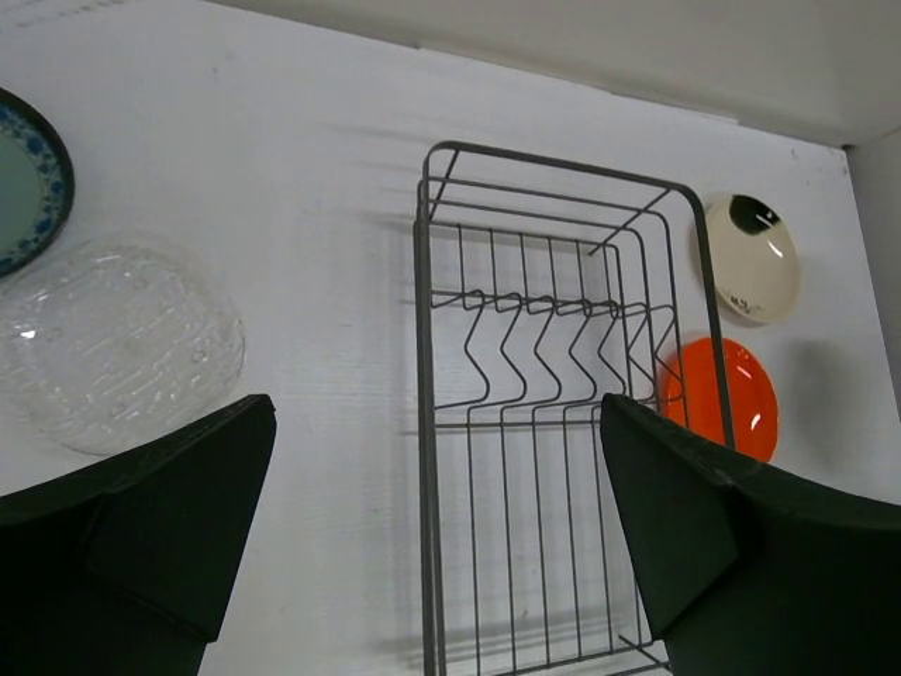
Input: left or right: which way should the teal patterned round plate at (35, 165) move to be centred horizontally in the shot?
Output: Right
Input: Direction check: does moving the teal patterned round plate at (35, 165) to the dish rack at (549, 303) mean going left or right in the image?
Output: Right
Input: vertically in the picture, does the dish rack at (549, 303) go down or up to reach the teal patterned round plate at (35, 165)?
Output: Up
